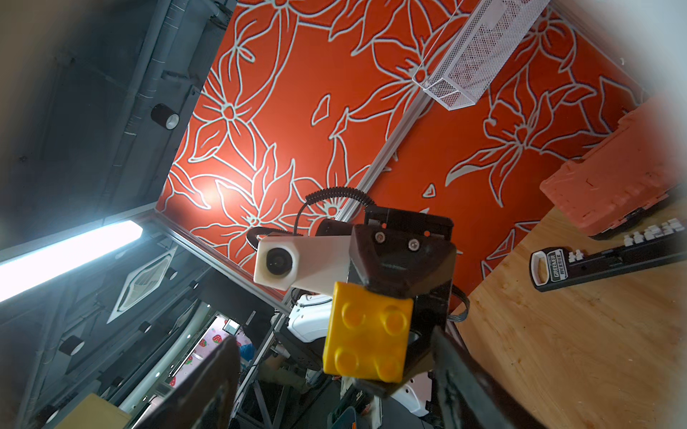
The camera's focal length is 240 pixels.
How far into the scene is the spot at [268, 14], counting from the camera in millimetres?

Approx. 595mm.

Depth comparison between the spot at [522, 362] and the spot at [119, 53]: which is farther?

The spot at [119, 53].

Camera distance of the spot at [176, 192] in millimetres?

Approx. 731mm.

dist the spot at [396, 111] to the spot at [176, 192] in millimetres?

Approx. 679mm.

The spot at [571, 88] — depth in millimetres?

Approx. 589mm.

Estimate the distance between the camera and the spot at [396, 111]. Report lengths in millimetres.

Approx. 628mm.

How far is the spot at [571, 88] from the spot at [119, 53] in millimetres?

Approx. 2567mm.

